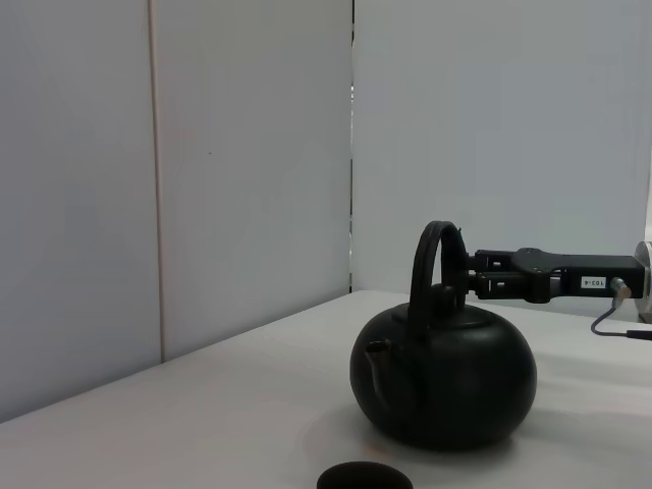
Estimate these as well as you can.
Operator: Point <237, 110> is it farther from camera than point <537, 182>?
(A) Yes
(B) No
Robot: (B)
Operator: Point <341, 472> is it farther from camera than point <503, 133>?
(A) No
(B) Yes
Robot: (A)
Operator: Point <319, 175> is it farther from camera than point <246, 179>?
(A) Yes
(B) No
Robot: (A)
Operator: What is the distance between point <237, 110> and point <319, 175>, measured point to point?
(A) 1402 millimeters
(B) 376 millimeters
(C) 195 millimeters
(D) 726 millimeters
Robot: (C)
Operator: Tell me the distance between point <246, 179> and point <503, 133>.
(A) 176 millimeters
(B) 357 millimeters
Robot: (B)
